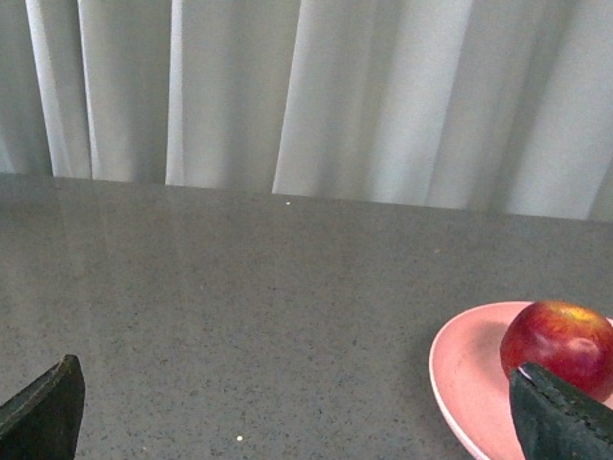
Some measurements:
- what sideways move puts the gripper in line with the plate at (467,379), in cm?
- My estimate is 17.4 centimeters right.
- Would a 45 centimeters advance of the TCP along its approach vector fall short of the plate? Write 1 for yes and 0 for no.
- 0
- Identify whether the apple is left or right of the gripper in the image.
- Right for the apple.
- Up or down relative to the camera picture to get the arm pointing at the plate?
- Down, in the camera frame.
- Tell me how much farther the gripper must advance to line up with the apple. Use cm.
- The apple is 22.7 centimeters ahead.
